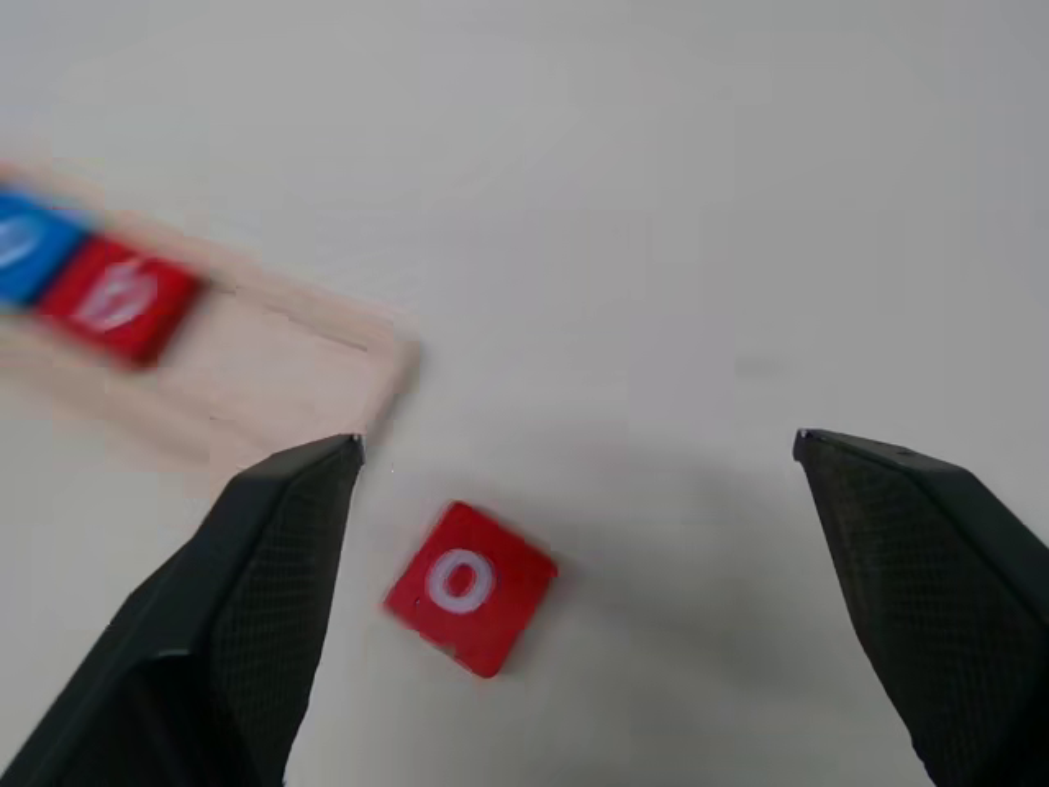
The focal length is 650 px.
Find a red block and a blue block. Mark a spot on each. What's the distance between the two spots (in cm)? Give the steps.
Red block: pixel (471, 591), depth ≈ 15.4 cm
Blue block: pixel (41, 236), depth ≈ 18.5 cm
Gap in the image plane ≈ 15.7 cm
Depth gap = 18.5 - 15.4 = 3.1 cm
Straight-line distance = √(gap in the image plane² + depth gap²) = √(15.7² + 3.1²) = 16.0 cm
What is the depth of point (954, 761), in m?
0.067
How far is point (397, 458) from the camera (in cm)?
17.6
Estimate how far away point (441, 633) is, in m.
0.148
